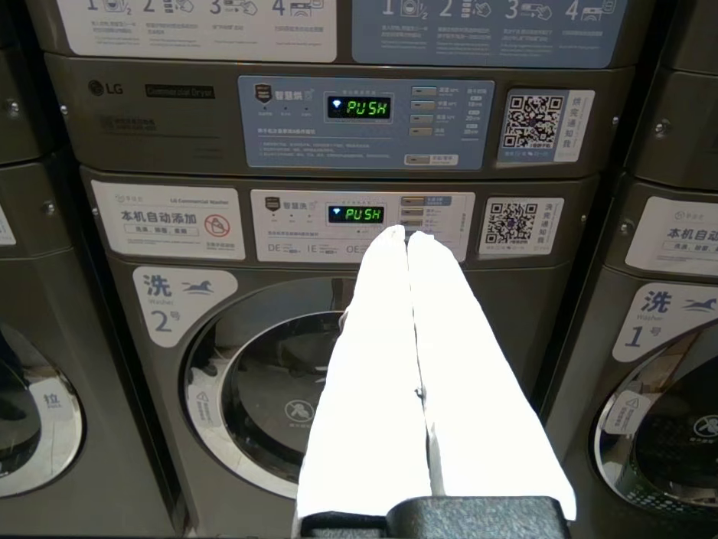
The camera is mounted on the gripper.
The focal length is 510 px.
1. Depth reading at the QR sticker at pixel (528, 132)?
Approximately 0.592 m
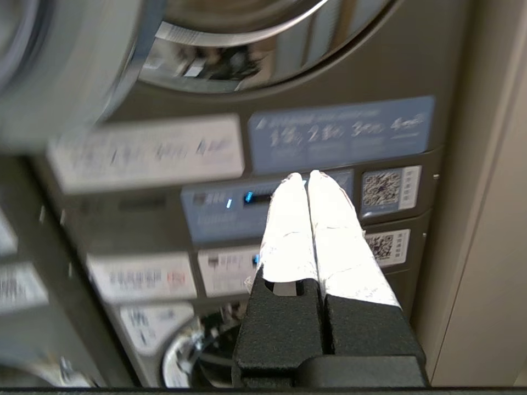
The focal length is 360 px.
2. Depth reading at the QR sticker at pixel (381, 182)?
Approximately 0.606 m
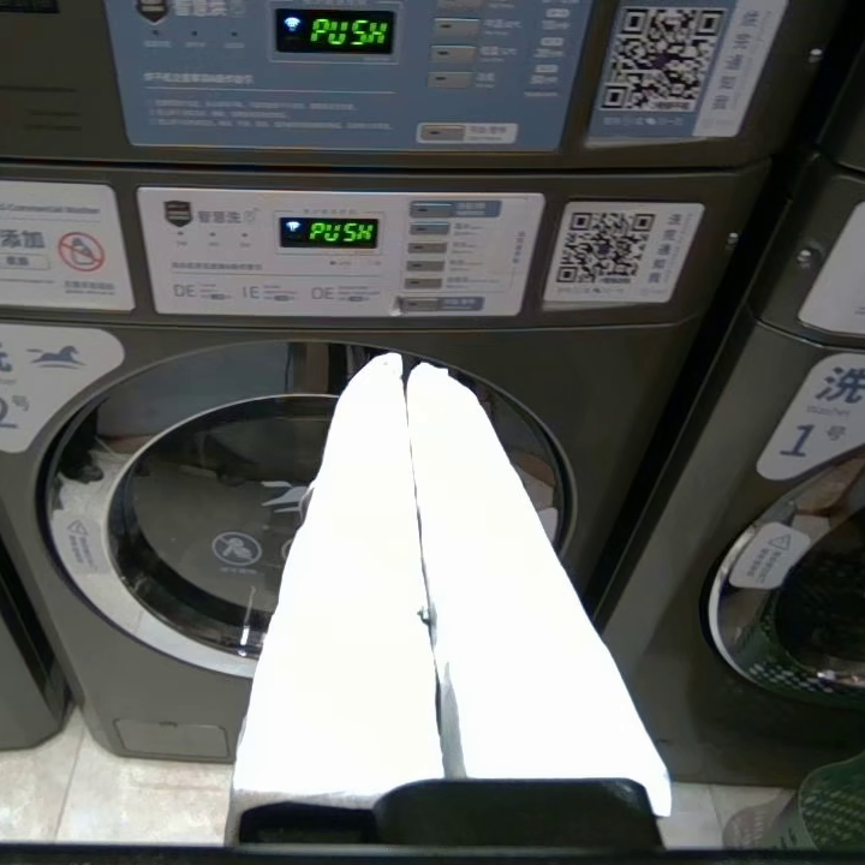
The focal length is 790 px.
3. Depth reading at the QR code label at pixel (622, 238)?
Approximately 0.579 m
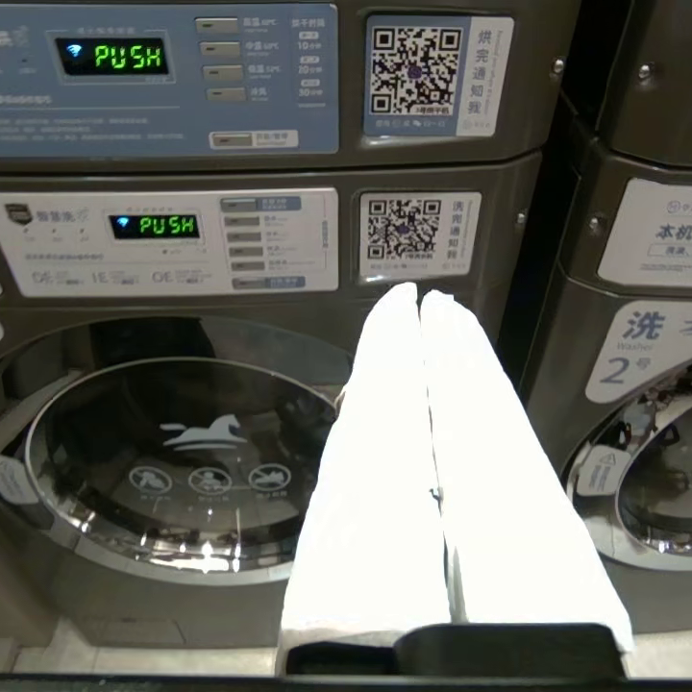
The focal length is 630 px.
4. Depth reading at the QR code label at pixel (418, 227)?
Approximately 0.540 m
